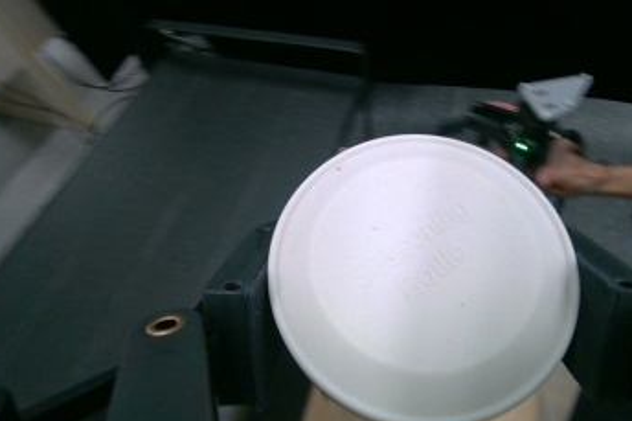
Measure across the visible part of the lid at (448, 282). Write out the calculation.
True size ~ 6.3 cm
Edge pixels: (269, 282), (577, 282)
Apparent size = 577 - 269 = 308 px
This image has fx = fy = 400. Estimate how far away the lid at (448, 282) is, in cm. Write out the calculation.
Depth = focal length * true size / apparent size = 400 * 6.3 / 308 = 8.2 cm
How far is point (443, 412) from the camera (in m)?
0.072
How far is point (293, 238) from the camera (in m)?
0.085
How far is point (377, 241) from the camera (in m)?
0.085
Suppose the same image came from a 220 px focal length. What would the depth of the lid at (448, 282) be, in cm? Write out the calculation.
Depth = focal length * true size / apparent size = 220 * 6.3 / 308 = 4.5 cm
